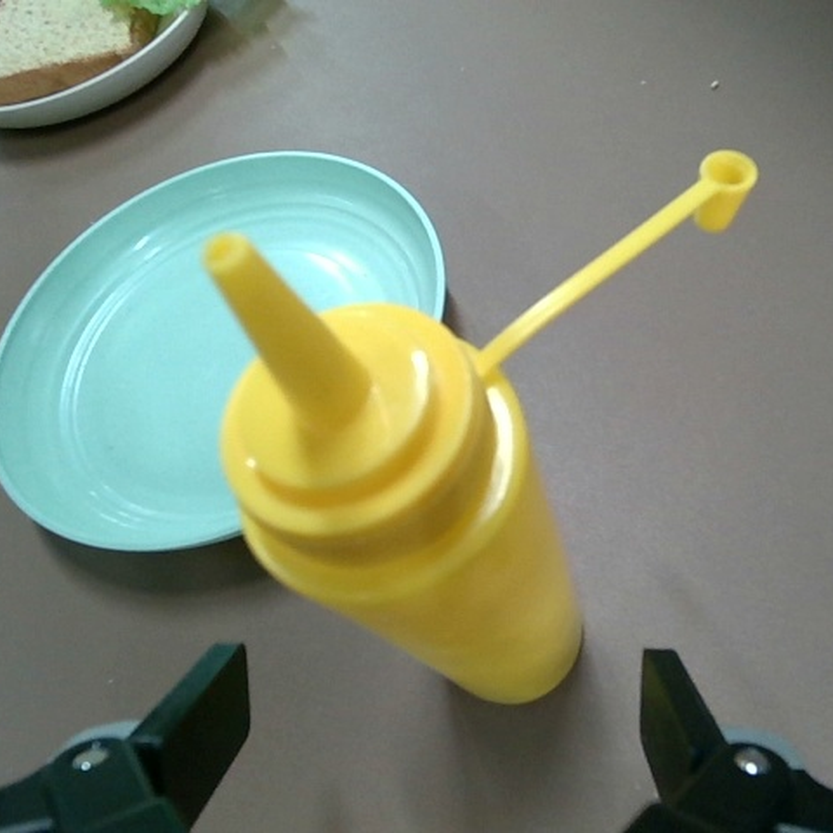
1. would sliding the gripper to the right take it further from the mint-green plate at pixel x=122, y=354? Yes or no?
yes
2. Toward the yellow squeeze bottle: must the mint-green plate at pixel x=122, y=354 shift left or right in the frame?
right
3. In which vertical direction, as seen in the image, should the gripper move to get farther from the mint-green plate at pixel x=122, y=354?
down
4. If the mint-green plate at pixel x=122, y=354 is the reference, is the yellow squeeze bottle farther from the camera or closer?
closer
